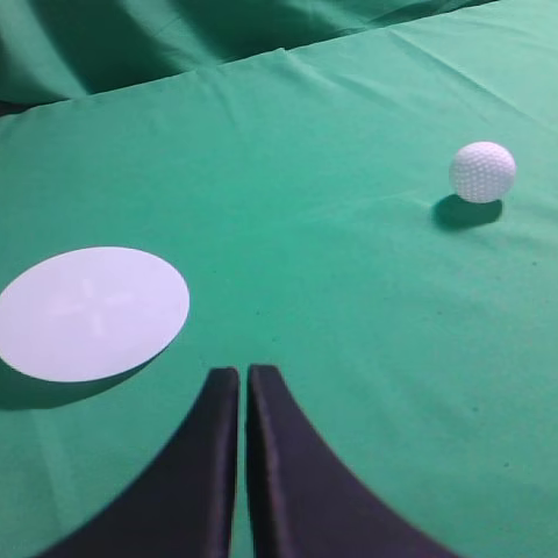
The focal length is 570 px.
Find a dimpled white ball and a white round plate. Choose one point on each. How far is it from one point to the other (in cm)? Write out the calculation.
Dimpled white ball: pixel (484, 169), depth ≈ 35.6 cm
White round plate: pixel (91, 313), depth ≈ 34.4 cm
Gap in the image plane ≈ 25.6 cm
Depth gap = 35.6 - 34.4 = 1.2 cm
Total distance = √(gap in the image plane² + depth gap²) = √(25.6² + 1.2²) = 25.6 cm
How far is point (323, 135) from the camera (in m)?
0.498
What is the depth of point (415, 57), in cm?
60.3
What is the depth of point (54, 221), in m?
0.449
